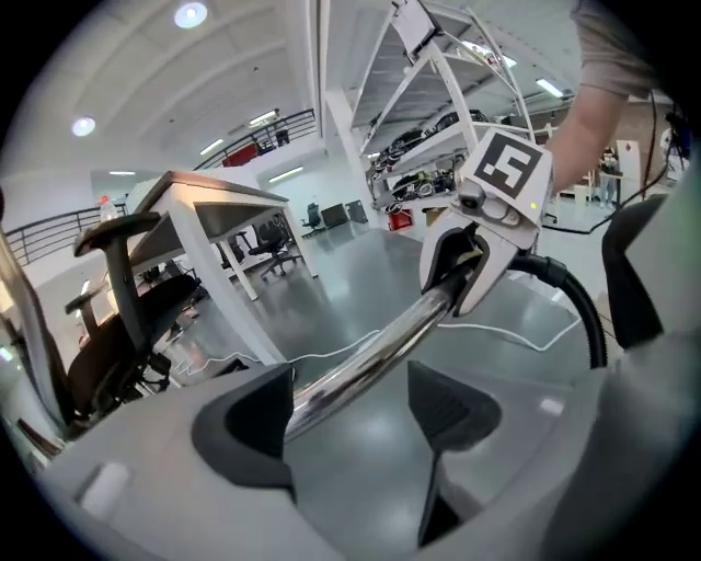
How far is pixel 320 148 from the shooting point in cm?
388.0

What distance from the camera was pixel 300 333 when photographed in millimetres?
825

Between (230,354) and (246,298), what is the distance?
1.080 m

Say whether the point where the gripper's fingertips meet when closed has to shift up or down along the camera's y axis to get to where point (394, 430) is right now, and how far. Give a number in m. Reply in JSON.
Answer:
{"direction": "down", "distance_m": 0.321}

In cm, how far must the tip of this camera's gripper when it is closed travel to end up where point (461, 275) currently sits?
16.0

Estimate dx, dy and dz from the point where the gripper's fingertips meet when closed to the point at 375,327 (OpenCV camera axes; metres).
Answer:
(0.084, 0.142, 0.587)

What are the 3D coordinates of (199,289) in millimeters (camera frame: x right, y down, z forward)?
(-3410, 175, 2895)

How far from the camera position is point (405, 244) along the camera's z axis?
1.485 meters

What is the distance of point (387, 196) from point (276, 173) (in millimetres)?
4327

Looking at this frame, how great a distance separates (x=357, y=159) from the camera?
2112 millimetres

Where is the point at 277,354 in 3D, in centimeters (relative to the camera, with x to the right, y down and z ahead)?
(-26.6, 25.4, 52.3)

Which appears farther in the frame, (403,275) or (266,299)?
(266,299)

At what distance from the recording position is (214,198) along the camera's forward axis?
41.9 centimetres

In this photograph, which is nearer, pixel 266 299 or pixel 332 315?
pixel 332 315

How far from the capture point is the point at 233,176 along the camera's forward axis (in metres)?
2.649

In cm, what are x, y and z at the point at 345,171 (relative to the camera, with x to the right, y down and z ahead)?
(-28.7, -384.7, 513.8)

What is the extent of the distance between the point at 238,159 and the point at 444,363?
638.4cm

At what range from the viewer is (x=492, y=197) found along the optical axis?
0.127 meters

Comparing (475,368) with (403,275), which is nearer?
(475,368)

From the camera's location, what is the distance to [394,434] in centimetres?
31.9

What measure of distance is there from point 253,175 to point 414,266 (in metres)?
3.650

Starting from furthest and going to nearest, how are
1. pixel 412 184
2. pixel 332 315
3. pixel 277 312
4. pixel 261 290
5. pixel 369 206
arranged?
pixel 369 206, pixel 261 290, pixel 412 184, pixel 277 312, pixel 332 315

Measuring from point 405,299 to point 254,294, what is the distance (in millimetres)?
1525

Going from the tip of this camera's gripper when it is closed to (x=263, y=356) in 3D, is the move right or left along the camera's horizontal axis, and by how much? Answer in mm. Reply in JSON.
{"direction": "left", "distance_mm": 304}

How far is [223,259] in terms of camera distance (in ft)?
9.360

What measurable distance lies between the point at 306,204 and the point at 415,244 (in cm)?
502.0

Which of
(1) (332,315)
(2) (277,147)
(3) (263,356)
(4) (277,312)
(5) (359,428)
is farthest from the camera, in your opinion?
(2) (277,147)
